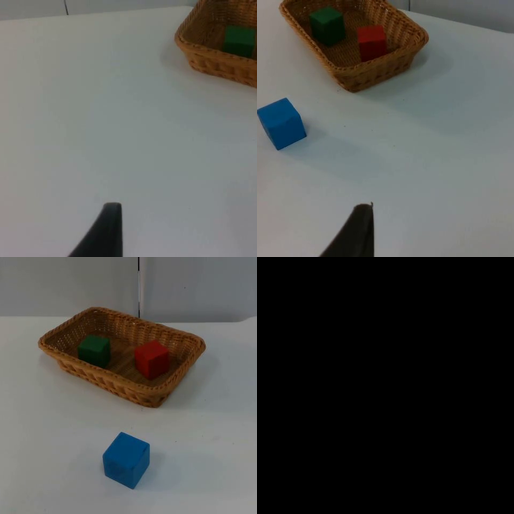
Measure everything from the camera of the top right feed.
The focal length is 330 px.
Query: am i right that the blue cube at 280,123 is further from camera than the basket at 376,69
Return a boolean.
Result: False
Query: am i right that the surface at 469,107 is further from camera than the surface at 269,207
Return a boolean.
Result: True
Query: am i right that the surface at 434,91 is further from camera than the surface at 480,243
Return a boolean.
Result: True
Query: am i right that the surface at 373,56 is further from camera than the surface at 351,164
Return a boolean.
Result: True
Query: Report the depth value at the surface at 399,203. Give it in cm. Round it.
Result: 43cm
Query: Estimate, in the real 3D scene, the distance from the surface at 351,164 to the basket at 376,69. Give it in cm. Round it.
Result: 18cm
